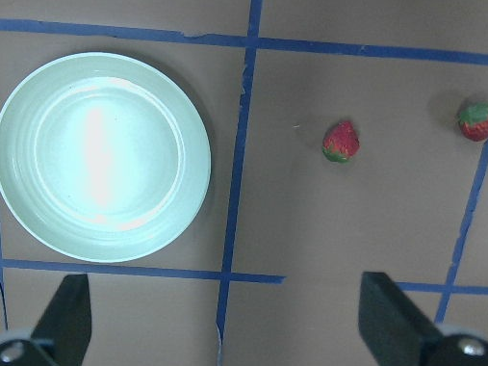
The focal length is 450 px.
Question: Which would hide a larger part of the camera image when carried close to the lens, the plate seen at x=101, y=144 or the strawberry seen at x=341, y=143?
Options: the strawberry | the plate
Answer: the plate

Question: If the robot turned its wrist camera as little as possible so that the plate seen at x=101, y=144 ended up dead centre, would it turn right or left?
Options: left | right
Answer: left

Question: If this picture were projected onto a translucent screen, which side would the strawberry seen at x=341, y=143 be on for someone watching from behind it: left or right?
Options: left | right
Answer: left

